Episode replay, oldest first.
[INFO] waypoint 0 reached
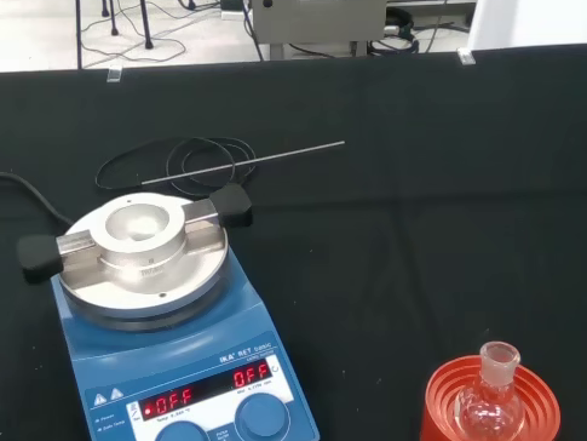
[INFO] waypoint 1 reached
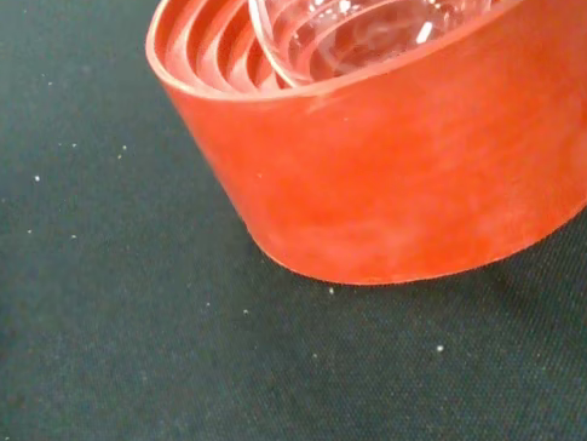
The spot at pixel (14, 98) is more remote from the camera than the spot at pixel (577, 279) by 14.3cm.
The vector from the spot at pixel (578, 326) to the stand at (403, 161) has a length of 4.3cm.
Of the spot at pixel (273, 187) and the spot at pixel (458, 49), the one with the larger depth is the spot at pixel (273, 187).
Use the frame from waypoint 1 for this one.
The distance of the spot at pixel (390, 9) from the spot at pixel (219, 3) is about 4.5cm.
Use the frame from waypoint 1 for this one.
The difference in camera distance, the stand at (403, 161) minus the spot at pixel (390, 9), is -2.1cm.
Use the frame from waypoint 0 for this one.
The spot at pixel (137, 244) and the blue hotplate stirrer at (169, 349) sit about 8.7cm from each other.
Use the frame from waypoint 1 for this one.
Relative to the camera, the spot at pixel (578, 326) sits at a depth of 13.2cm.
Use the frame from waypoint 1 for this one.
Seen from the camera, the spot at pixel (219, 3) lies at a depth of 17.4cm.
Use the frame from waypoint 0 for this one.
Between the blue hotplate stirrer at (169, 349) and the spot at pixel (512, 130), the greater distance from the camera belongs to the spot at pixel (512, 130).
